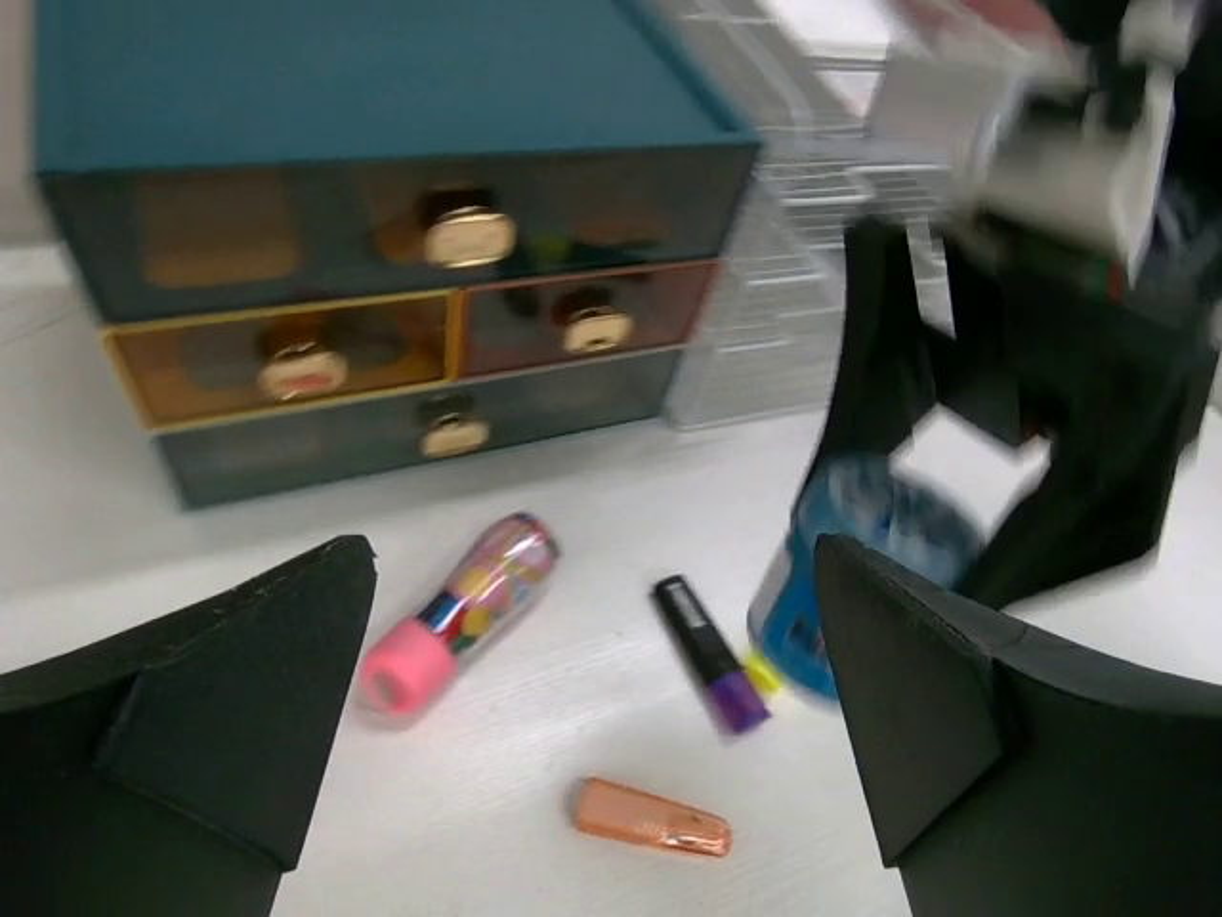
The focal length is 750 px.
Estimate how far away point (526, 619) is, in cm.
45.7
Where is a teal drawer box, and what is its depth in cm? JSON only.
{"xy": [243, 459], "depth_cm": 43.2}
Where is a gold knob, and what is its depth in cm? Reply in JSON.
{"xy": [455, 434], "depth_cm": 47.3}
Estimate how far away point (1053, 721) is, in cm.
6.8
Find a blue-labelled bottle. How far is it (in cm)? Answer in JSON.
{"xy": [860, 497], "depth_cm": 26.4}
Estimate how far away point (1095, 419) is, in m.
0.201
